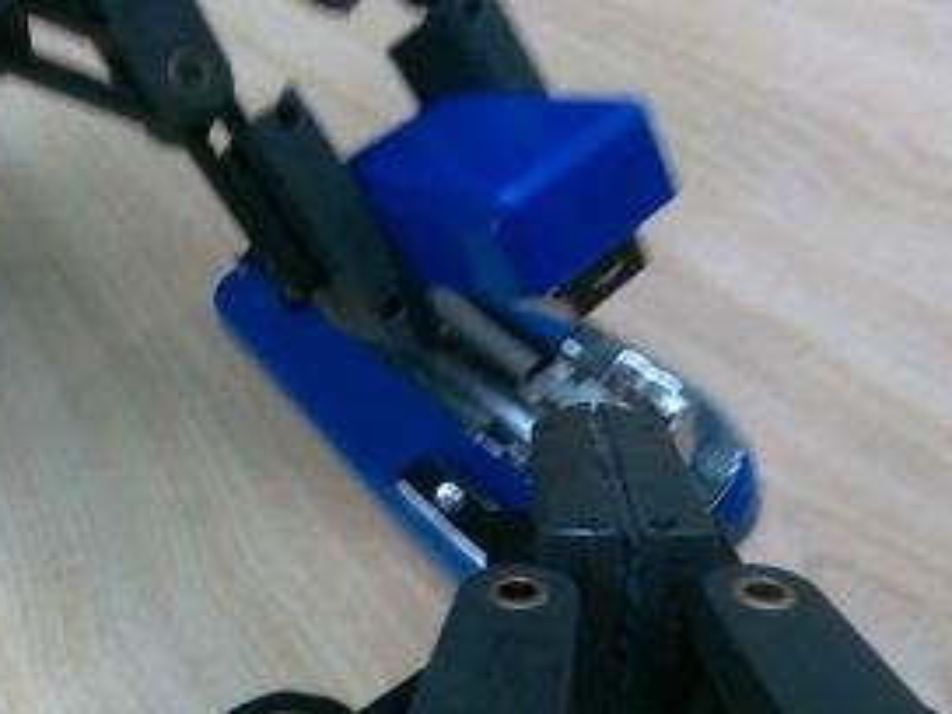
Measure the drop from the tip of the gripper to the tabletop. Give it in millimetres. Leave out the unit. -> 37
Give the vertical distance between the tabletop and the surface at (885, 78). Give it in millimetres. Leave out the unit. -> 0
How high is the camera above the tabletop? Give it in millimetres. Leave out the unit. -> 131
